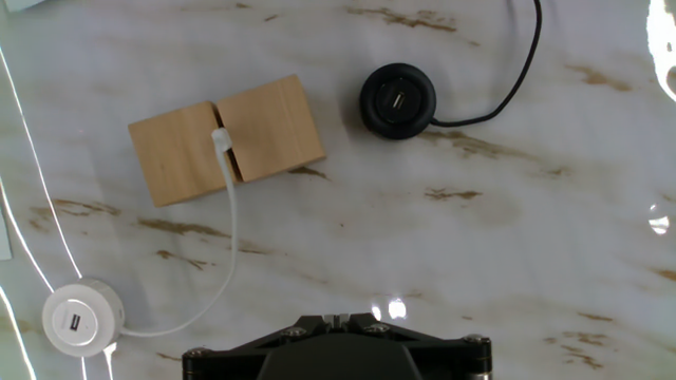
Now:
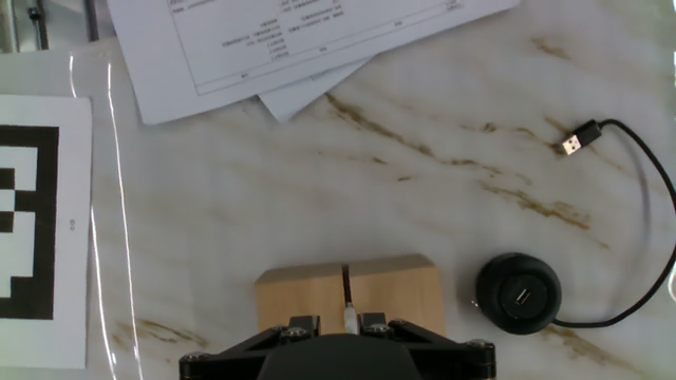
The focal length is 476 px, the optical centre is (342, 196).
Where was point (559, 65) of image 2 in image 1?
out of view
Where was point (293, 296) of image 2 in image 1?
[166, 128]
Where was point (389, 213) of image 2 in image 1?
[263, 55]
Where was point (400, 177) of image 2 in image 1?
[267, 17]
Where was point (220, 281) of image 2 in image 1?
[117, 151]
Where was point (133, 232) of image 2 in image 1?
[27, 121]
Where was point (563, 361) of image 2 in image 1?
[455, 161]
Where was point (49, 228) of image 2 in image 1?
out of view
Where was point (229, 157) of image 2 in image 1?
[100, 31]
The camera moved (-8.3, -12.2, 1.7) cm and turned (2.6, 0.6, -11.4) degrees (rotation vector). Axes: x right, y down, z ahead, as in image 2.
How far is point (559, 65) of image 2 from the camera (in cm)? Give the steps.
In image 1: out of view, so can't triangulate
Estimated depth ≈ 37.7 cm
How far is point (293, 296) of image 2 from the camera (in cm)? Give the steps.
In image 1: (166, 128)
Lens distortion: small
With the camera's turn undone = (166, 128) rotated by (-2.6, -0.6, 11.4) degrees = (176, 116)
Shift in y = 116 − 296 = -180 px
Pixels from centre = 116 − 196 = -80 px
Depth = (focal length × move down − pixels from centre × move ahead) / shift = (476 × (-12.2) − (-80) × 1.7) / (-180) = (-5807.2 − (-136)) / (-180) = -5671.2 / (-180) = 31.5 cm
